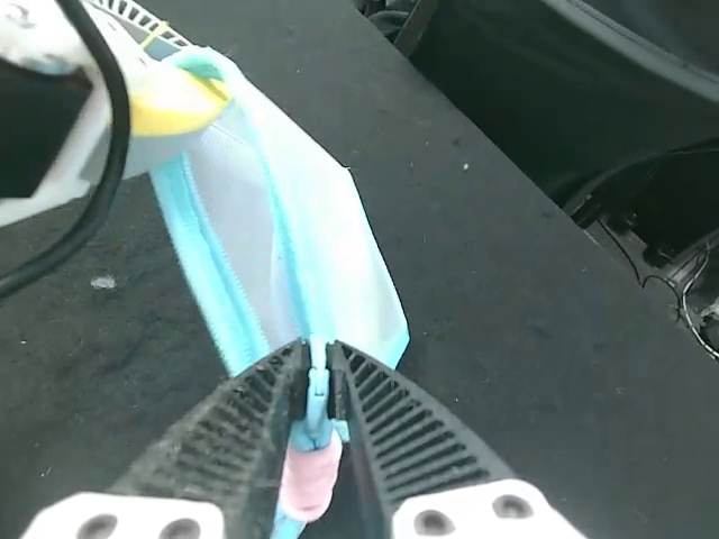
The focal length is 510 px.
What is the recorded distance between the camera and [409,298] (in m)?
0.36

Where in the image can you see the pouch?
(326, 258)

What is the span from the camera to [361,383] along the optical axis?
117 millimetres

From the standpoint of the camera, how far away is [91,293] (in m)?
0.30

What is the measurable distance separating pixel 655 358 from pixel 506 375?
0.14m

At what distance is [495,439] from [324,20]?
0.42 metres

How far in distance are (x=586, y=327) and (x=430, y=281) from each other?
132 mm

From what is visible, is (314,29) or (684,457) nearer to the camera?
(684,457)

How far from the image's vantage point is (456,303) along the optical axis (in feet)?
1.23

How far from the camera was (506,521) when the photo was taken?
75 mm

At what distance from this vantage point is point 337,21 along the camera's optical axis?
20.29 inches

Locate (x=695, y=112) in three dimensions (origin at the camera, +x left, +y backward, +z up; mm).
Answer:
(-361, -537, 158)

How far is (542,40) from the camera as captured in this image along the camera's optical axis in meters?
0.54

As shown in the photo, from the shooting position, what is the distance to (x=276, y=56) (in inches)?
18.19

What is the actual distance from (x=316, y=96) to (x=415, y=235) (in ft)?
0.52

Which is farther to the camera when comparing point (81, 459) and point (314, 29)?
point (314, 29)

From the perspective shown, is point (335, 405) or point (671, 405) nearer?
point (335, 405)

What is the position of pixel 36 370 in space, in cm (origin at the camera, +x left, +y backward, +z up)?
(16.6, -26.9, -5.6)
